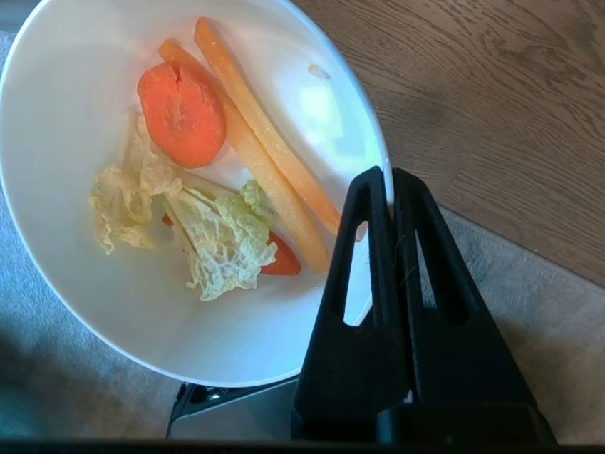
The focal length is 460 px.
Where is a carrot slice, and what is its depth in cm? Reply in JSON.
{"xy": [179, 102], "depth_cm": 14.6}
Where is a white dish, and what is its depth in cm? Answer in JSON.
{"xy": [230, 341], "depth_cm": 14.8}
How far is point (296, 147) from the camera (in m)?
0.148
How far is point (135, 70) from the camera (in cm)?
14.6
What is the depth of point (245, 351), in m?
0.144
